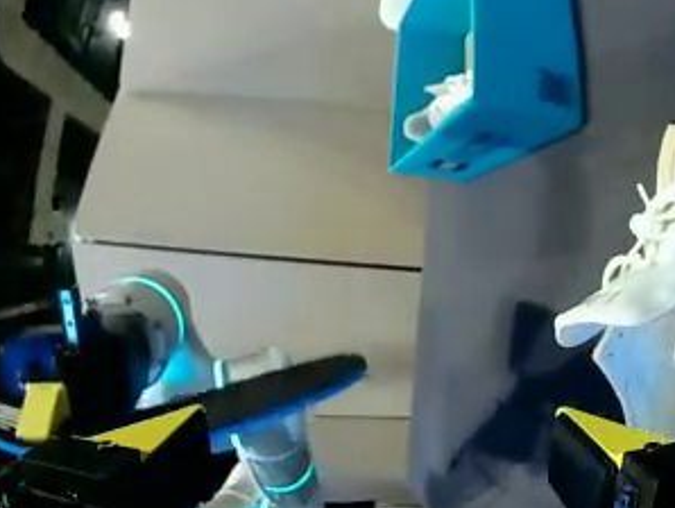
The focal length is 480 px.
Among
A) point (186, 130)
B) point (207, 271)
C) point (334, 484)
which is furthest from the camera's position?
point (334, 484)

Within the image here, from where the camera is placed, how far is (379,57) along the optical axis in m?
1.978

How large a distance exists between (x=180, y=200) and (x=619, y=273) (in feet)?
5.620

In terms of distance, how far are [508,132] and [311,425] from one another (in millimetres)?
1904

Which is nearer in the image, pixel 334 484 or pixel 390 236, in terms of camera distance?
pixel 390 236

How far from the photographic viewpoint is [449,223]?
2.927 ft

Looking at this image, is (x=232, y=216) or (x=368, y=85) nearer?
(x=232, y=216)

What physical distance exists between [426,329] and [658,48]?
73.5 centimetres

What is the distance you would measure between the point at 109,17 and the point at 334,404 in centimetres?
465.0

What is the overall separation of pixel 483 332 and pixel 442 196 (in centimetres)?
34.4

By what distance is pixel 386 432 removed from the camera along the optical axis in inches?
86.62

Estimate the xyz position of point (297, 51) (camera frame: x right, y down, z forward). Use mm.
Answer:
(-185, -879, 1945)

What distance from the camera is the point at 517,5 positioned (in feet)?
1.525

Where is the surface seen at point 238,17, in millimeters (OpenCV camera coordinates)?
(-447, -1020, 1866)

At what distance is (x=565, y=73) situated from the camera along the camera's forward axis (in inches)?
18.42

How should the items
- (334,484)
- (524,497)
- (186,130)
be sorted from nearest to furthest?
(524,497) → (186,130) → (334,484)

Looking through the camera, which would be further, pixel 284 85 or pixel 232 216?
pixel 284 85

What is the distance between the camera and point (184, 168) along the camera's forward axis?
72.01 inches

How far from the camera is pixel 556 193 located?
20.81 inches

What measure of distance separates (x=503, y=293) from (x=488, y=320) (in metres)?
0.064

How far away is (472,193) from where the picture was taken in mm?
795

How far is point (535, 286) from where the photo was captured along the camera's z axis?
0.562m

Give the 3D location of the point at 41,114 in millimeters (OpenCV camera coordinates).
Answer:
(-3212, -1451, 4267)
